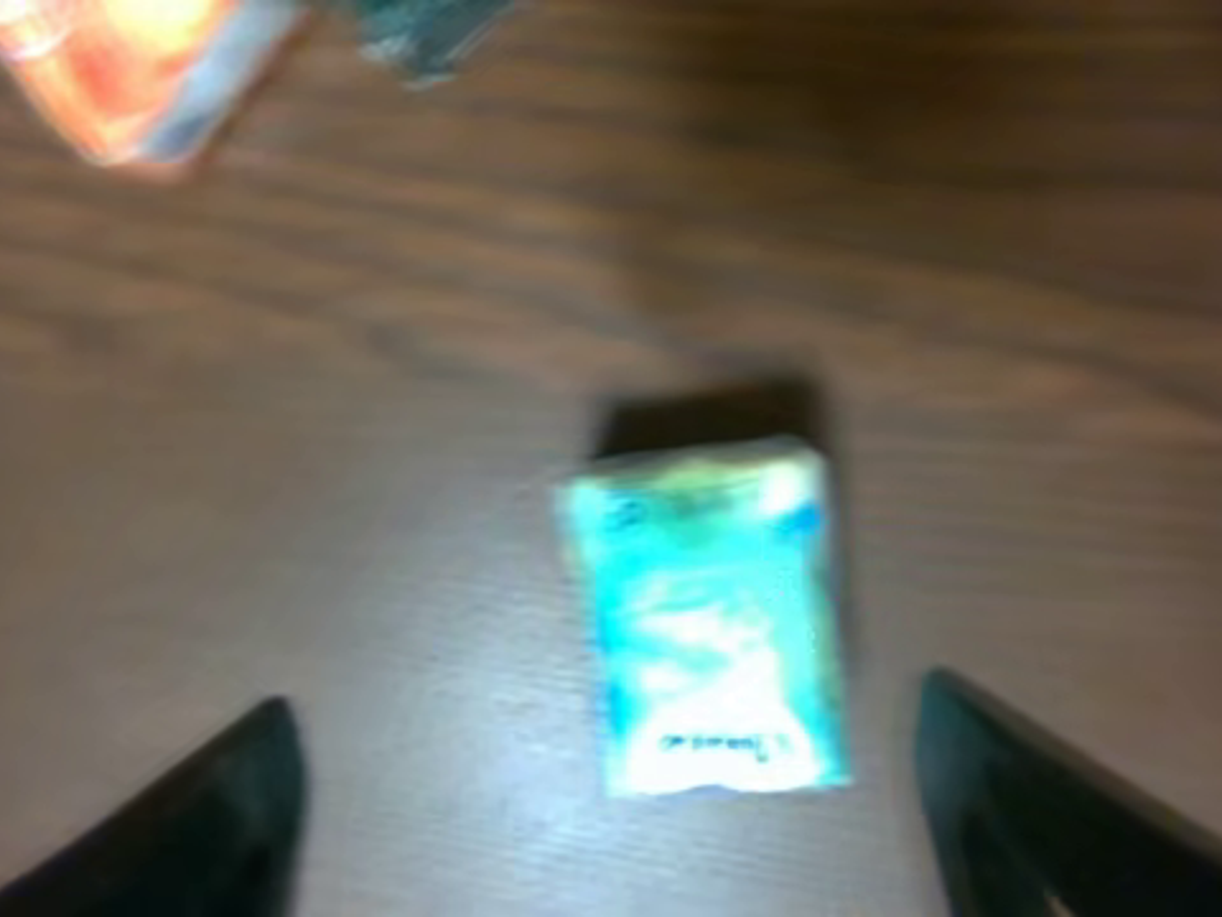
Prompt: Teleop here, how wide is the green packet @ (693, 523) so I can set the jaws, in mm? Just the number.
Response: 49

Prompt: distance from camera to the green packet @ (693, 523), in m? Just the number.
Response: 0.167

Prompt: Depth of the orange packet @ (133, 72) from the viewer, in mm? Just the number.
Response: 168

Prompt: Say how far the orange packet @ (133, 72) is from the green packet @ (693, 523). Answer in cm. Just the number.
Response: 14.7

